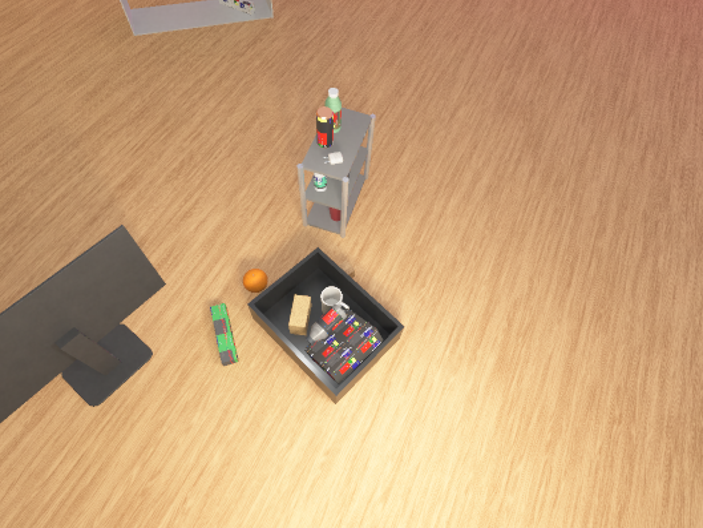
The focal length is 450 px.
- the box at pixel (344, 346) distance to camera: 138 centimetres
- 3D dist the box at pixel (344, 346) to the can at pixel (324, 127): 67 centimetres
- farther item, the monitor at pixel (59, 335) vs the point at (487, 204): The point at (487, 204)
